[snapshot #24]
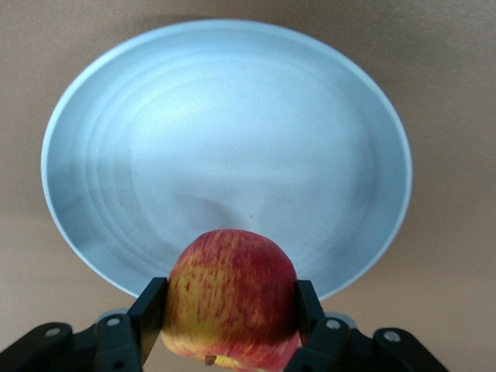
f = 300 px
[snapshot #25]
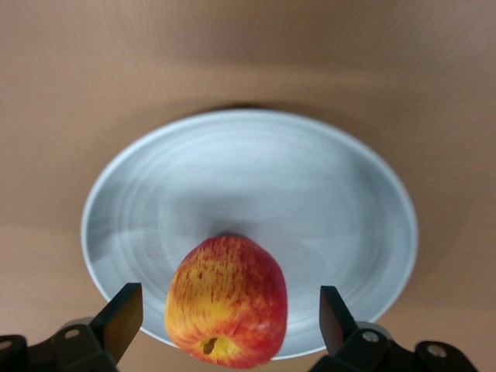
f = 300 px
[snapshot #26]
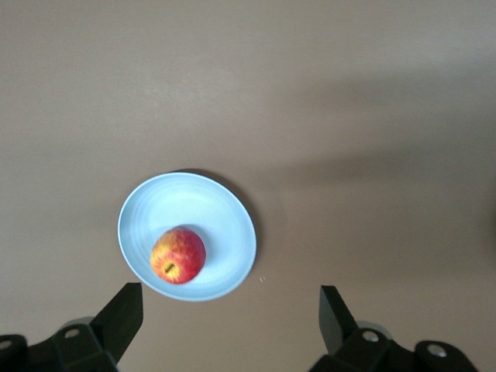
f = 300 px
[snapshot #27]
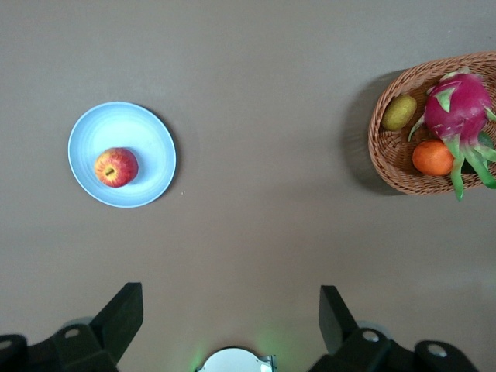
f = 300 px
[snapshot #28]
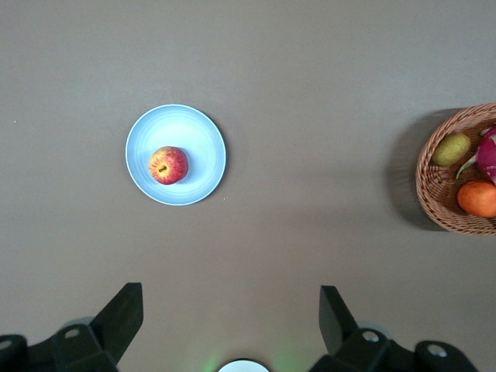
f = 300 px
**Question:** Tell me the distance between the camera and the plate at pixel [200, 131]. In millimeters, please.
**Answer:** 600

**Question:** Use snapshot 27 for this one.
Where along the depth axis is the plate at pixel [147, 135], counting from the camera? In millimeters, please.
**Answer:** 576

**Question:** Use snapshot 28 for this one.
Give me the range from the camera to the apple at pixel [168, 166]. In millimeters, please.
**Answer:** 553

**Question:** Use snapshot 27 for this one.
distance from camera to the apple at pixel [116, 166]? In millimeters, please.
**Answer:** 526

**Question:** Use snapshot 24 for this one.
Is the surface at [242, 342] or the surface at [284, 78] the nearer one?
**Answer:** surface at [242, 342]

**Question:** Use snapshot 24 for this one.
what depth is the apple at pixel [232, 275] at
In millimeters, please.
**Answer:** 130

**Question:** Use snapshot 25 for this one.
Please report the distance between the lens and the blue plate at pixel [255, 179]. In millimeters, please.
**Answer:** 179

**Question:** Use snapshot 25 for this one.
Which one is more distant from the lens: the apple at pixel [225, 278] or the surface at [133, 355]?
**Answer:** surface at [133, 355]

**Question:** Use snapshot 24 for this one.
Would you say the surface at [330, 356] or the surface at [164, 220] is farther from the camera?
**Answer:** surface at [164, 220]

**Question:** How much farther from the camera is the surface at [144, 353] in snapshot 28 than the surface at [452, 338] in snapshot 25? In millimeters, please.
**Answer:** 450

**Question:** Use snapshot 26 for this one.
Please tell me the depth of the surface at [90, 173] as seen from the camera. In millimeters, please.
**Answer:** 436

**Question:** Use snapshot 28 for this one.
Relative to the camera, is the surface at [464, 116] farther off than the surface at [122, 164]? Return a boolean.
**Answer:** False

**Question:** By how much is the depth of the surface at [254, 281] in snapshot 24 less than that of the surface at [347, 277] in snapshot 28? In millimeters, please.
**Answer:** 530

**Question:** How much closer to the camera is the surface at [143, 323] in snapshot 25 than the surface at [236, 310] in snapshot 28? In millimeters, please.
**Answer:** 464

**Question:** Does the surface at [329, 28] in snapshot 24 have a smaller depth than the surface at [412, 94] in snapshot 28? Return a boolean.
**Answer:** True

